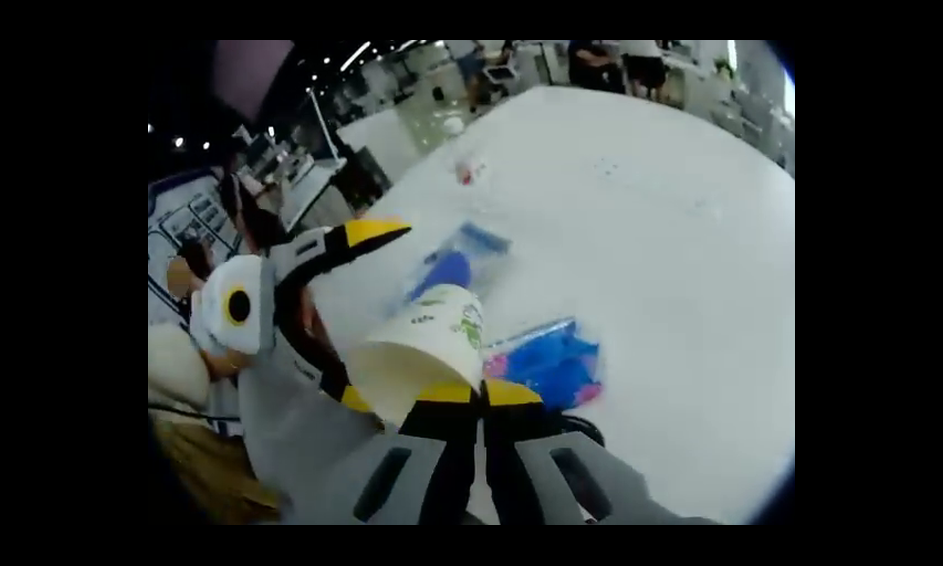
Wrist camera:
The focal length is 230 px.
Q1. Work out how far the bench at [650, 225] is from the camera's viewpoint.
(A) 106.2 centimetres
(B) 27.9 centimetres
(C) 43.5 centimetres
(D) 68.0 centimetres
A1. B

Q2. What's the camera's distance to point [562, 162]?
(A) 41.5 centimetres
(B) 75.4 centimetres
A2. A

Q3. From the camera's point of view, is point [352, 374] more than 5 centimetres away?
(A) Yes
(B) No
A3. A

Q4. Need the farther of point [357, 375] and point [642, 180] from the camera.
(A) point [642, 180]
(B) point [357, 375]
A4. A

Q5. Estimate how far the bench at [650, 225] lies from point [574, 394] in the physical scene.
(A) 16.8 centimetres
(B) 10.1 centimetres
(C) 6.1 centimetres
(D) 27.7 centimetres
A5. D

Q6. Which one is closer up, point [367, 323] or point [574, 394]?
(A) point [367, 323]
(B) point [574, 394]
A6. B

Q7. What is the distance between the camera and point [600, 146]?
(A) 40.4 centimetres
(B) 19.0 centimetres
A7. A

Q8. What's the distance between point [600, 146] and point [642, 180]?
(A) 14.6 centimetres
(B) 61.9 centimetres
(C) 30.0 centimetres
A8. A

